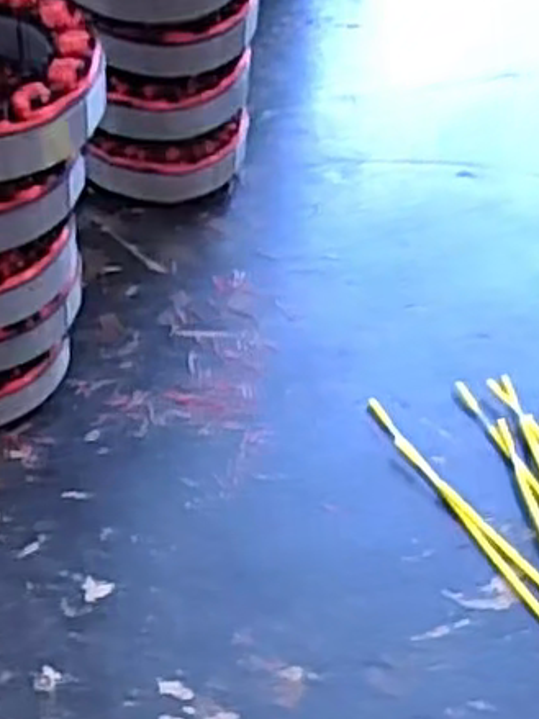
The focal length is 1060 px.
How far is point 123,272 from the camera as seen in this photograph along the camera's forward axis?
1.693 ft

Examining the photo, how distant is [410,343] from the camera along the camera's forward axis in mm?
499

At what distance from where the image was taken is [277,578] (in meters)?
0.410

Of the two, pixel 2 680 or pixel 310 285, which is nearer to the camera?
pixel 2 680

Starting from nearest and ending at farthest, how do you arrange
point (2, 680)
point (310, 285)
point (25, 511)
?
point (2, 680) < point (25, 511) < point (310, 285)

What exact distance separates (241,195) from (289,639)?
25.4 centimetres

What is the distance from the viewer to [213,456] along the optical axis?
0.446 meters

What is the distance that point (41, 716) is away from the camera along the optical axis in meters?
0.360

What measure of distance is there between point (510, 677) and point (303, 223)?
0.251 m

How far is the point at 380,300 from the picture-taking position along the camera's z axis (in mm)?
515

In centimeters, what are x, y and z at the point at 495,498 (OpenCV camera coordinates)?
(9.4, 5.9, 44.7)

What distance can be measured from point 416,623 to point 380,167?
263mm

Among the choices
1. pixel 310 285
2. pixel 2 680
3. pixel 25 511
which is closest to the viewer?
pixel 2 680

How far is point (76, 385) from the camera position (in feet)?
1.517

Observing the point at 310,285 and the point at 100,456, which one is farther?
the point at 310,285

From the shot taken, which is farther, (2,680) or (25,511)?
(25,511)

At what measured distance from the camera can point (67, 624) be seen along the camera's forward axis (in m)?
0.387

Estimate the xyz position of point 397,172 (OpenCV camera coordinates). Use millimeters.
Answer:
(65, -95, 575)

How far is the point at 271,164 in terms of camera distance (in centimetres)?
57.9

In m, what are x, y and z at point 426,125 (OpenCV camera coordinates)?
(0.084, -0.124, 0.602)

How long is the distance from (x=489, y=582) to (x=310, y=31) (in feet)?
1.252

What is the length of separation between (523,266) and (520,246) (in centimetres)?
1.3

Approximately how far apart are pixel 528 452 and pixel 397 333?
0.275 ft
